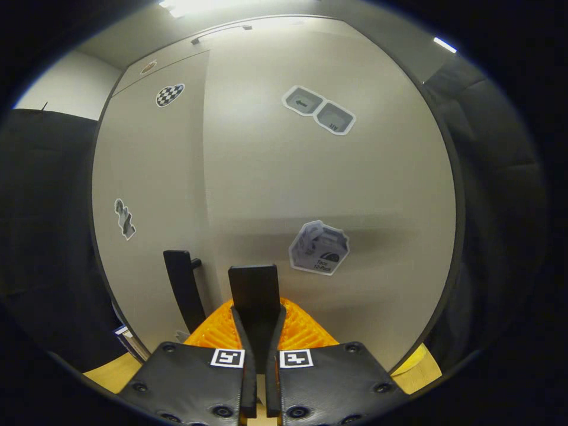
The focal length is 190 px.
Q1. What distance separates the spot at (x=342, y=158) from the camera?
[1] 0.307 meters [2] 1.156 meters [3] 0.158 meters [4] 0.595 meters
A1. 3

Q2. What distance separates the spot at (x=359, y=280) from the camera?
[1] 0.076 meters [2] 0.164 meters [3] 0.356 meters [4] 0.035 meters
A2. 2

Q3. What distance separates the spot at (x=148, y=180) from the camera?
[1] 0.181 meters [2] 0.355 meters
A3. 1

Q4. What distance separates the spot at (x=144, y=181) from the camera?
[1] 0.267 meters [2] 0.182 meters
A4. 2

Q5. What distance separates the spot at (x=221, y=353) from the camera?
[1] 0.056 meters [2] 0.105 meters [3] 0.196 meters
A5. 1

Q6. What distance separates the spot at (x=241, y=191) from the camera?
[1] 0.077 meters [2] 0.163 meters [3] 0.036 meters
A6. 2

